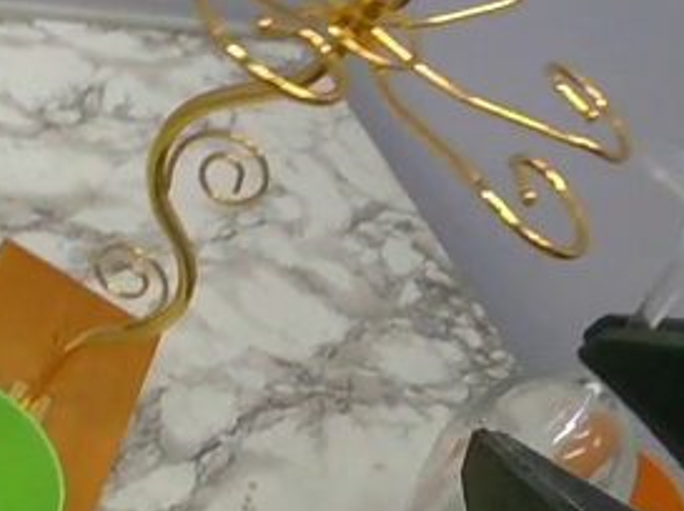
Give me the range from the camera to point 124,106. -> 0.803 meters.
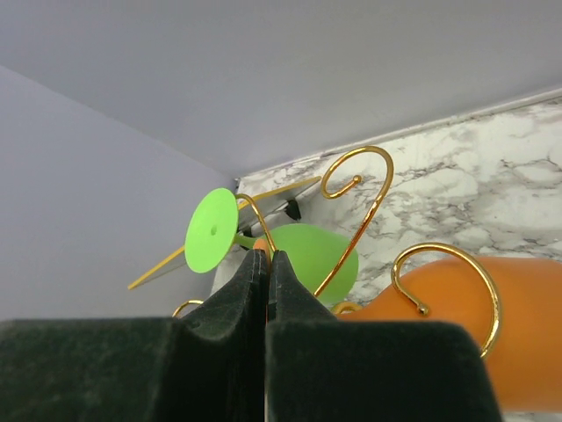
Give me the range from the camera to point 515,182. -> 0.459 meters.
